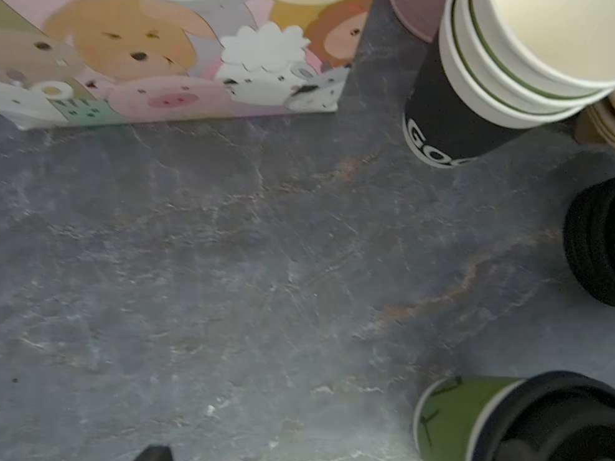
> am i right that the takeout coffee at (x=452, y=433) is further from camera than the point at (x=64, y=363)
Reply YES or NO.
NO
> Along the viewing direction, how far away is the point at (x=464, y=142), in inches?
Roughly 9.8in.
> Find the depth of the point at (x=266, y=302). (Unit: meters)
About 0.277m from the camera.
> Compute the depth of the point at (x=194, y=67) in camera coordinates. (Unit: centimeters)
That's 22.3cm.
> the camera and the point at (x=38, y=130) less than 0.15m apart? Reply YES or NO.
NO
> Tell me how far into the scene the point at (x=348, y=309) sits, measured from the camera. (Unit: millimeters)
282mm, roughly.
